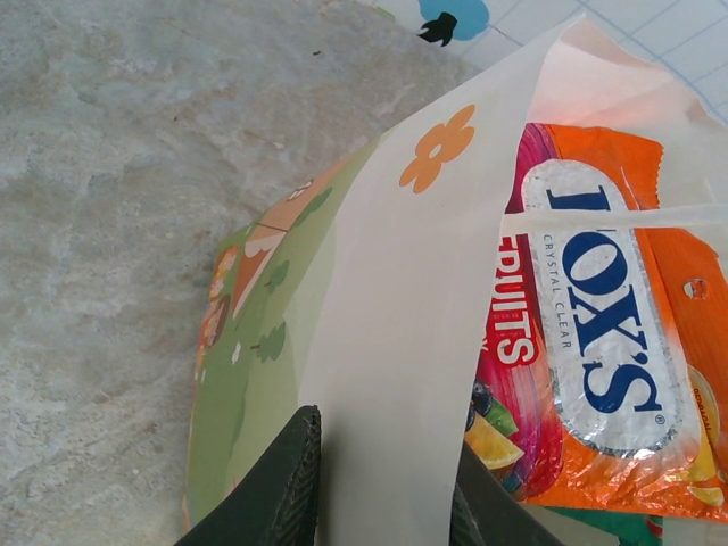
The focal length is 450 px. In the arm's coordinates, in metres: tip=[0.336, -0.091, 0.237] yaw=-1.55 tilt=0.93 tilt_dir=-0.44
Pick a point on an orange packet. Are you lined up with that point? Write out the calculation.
Orange packet: pixel (603, 330)
Spot straight below the gripper: (183, 426)
Offset right in the picture ≈ 0.080 m
Offset up in the picture ≈ 0.027 m
Picture right, in the arm's axes = (cos(yaw), sin(yaw)) = (cos(-1.55), sin(-1.55)) = (0.021, -1.000)
Picture up, in the arm's axes = (-sin(yaw), cos(yaw)) = (1.000, 0.021)
Move = offset right * picture right + offset up * picture up = 0.080 * (0.021, -1.000) + 0.027 * (1.000, 0.021) = (0.029, -0.079) m
Target = tip + move = (0.336, -0.091) + (0.029, -0.079) = (0.365, -0.170) m
Length of the move = sqrt(0.029^2 + (-0.079)^2) = 0.084 m
Lined up (within 0.02 m)? 0.084 >= 0.02, so no
